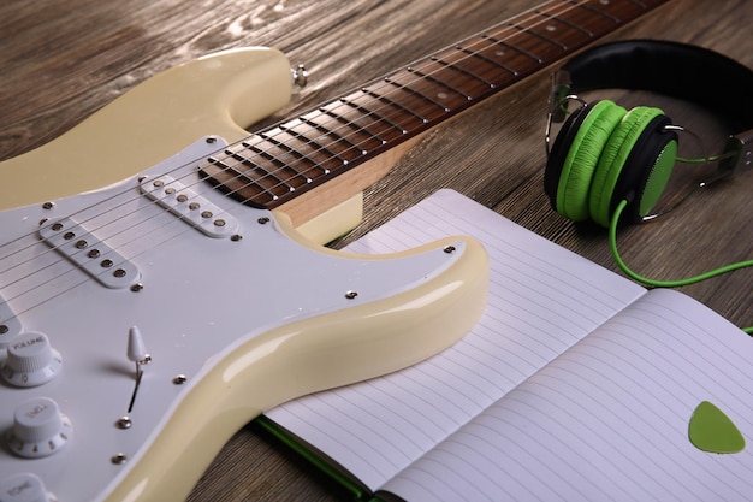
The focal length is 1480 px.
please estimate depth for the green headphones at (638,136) ~85.9 centimeters.
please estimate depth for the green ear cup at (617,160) ~86.3 centimeters.
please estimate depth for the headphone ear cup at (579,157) ~86.9 centimeters.
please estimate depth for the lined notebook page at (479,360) ~83.0 centimeters.
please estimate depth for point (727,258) ~90.7 centimeters.
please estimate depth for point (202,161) ~88.9 centimeters.
